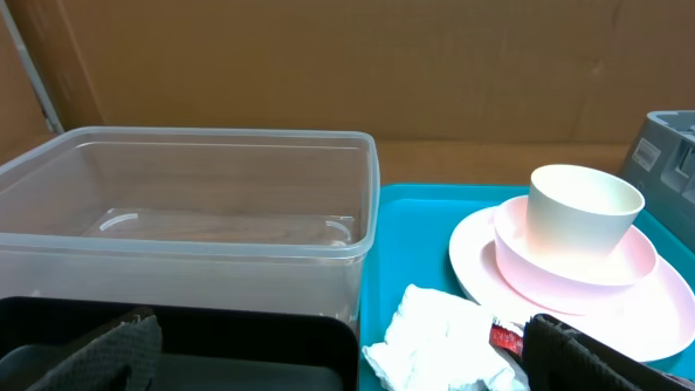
deeper object, the black tray at 203,357 vs the crumpled white napkin at 433,342 = the black tray
deeper object, the small white cup at 583,211 vs the brown cardboard wall at 343,53 = the brown cardboard wall
deeper object, the red foil wrapper at 506,336 vs the pale pink plate at 659,316 = the pale pink plate
deeper object, pixel 364,76 vs pixel 123,130 = pixel 364,76
deeper object, pixel 15,54 vs pixel 674,362 = pixel 15,54
deeper object, pixel 9,327 vs pixel 666,18 = pixel 666,18
depth reading for pixel 129,249 = 23.4 centimetres
pixel 666,18 distance from the red foil wrapper at 506,336 = 52.4 centimetres
